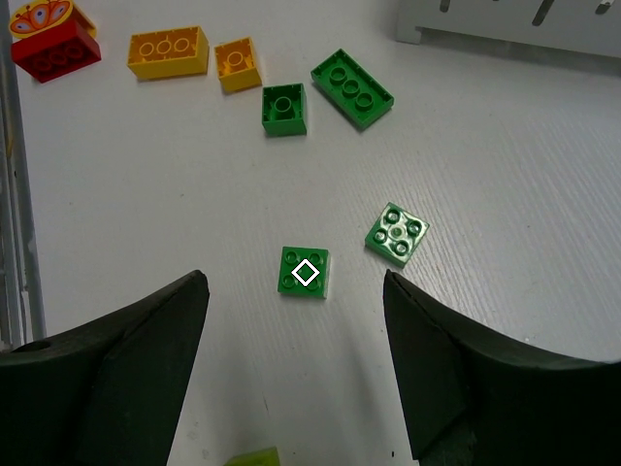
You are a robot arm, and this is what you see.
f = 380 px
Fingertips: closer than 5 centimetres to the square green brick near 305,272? no
